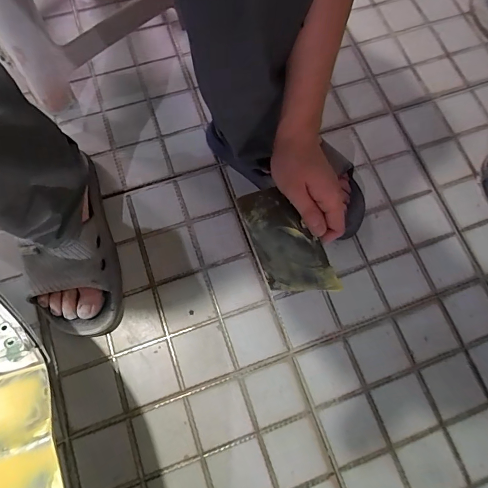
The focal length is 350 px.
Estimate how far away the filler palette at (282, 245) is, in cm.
38.9
